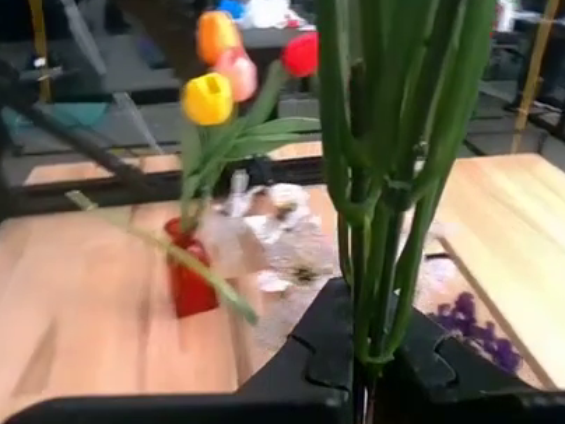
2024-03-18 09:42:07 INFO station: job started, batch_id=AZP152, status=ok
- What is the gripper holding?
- Green plant stems
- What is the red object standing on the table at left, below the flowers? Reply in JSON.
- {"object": "red vase"}
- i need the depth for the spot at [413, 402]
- 61mm
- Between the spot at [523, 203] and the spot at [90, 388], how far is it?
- 473mm
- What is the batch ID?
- AZP152
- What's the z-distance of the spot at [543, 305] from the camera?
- 320mm
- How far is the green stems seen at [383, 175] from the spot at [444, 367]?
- 29mm
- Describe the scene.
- A black gripper holds green stems upright in front of the camera, above a light wooden table. On the left, a red vase holds tulips in orange, pink, yellow and red, with a loose green stem in front of it. White and purple flowers lie on the table, and the background is dark and cluttered.
